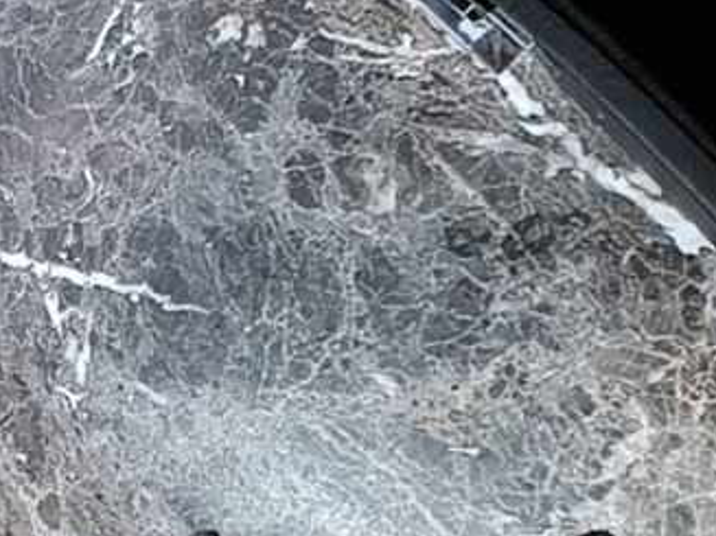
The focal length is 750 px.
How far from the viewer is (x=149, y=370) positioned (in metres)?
0.254

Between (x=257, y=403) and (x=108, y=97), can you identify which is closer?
(x=257, y=403)

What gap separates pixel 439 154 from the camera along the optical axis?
20.4cm

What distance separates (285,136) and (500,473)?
0.397ft

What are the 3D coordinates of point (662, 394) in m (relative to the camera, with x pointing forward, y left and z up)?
(0.165, -0.072, -0.029)

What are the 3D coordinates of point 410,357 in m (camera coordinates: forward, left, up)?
(0.201, -0.014, -0.024)

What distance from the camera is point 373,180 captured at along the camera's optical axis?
0.214 metres

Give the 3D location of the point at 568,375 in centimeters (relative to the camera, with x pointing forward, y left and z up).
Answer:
(17.8, -5.2, -2.6)

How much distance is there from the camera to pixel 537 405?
18.1 centimetres

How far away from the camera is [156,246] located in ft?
0.849

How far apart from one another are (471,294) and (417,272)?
0.017 meters

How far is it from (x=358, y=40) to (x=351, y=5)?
1.3 centimetres

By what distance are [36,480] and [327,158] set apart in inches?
7.28

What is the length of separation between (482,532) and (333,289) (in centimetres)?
8.0

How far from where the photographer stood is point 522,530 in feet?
0.586

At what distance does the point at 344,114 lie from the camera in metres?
0.222

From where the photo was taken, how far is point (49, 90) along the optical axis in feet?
1.013

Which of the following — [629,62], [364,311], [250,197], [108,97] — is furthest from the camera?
[108,97]

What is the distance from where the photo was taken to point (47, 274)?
0.963 feet

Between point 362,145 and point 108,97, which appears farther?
point 108,97

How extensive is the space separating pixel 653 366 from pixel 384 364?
7.4 centimetres

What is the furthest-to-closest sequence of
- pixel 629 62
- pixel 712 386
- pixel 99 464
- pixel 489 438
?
pixel 99 464 → pixel 489 438 → pixel 712 386 → pixel 629 62

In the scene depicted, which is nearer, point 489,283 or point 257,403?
point 489,283
